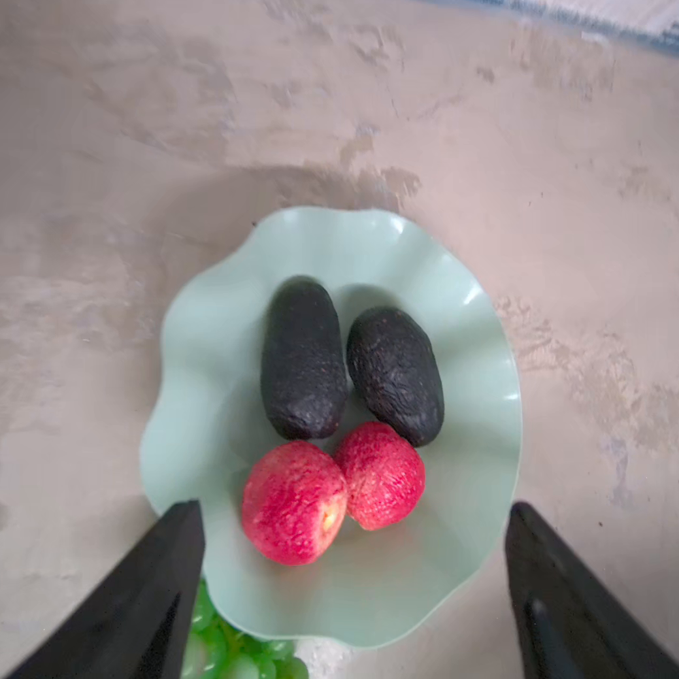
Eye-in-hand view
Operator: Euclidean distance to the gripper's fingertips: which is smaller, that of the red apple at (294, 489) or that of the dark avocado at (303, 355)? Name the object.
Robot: red apple
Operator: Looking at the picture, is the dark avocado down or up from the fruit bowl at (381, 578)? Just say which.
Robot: up
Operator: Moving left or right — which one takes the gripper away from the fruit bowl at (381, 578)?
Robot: left
